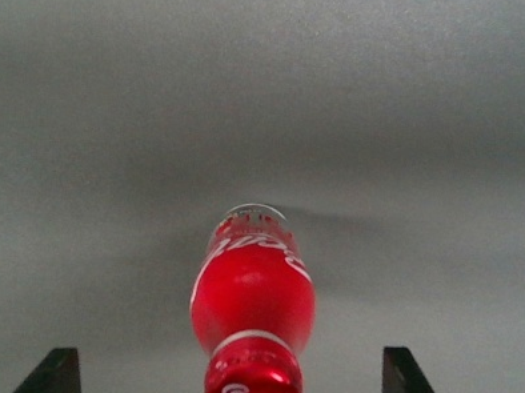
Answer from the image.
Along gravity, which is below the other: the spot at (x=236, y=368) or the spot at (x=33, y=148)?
spot at (x=33, y=148)
